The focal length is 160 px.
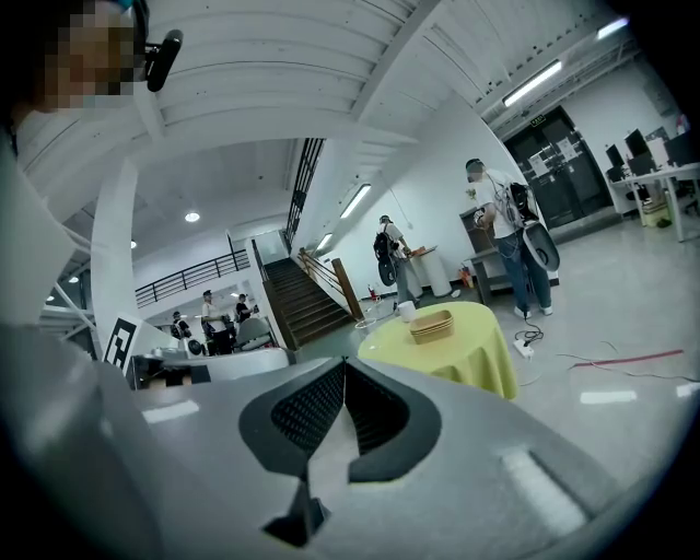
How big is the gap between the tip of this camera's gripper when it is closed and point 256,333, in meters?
2.259

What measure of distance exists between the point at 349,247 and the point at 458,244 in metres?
3.165

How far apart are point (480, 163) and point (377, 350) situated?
6.166 ft

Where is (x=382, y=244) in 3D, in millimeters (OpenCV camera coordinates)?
(529, -516, 2447)

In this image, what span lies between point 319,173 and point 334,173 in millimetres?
308

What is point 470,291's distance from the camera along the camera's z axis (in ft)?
6.227

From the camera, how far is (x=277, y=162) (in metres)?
4.824

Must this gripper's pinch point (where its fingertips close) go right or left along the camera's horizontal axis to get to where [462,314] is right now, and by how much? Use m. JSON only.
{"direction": "right", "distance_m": 0.488}

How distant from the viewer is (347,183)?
9.529 ft

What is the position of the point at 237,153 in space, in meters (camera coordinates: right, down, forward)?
(-3.257, -3.713, 3.666)

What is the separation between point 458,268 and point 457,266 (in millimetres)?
39

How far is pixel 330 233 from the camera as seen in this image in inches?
181.68

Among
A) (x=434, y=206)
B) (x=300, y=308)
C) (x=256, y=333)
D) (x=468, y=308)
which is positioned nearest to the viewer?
(x=468, y=308)

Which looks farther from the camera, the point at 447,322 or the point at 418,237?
the point at 418,237

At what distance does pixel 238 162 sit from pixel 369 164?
4343 mm

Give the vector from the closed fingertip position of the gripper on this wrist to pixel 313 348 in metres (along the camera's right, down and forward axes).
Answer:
(-0.512, 1.015, 2.267)

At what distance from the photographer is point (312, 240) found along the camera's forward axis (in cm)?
481.1

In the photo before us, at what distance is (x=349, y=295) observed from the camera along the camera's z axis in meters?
3.036

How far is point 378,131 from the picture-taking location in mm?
1620

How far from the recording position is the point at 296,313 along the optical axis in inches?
132.50

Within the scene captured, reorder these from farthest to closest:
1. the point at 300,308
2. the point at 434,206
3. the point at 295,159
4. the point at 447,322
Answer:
the point at 295,159 → the point at 300,308 → the point at 434,206 → the point at 447,322

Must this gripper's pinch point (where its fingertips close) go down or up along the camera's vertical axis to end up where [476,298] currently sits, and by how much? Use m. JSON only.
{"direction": "down", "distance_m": 0.199}

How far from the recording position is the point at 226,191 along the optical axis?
4811 millimetres

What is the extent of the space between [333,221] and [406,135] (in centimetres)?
284.6

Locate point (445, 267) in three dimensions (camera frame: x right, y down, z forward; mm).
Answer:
(1619, -180, 2481)

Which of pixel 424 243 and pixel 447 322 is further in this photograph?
pixel 424 243

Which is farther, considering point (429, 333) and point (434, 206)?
point (434, 206)
